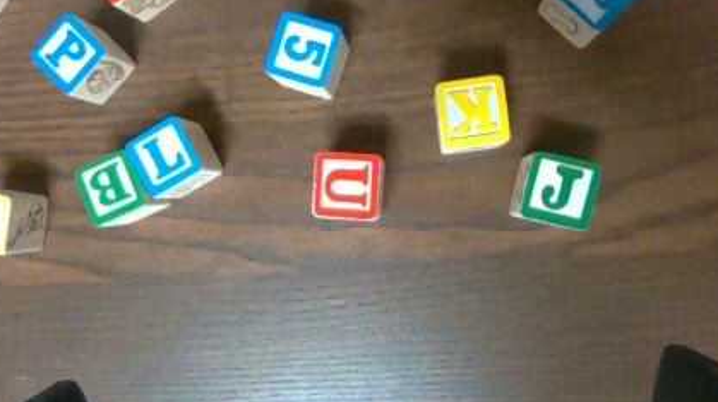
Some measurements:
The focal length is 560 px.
- Judging by the image, how wide do you think the red-framed cube at [348, 175] is? (in cm)
= 3.1
- Any idea how wide the yellow cube at [470, 100] is? (in cm)
= 3.1
- Say the depth of the yellow cube at [470, 100]. (in cm)
= 24.7
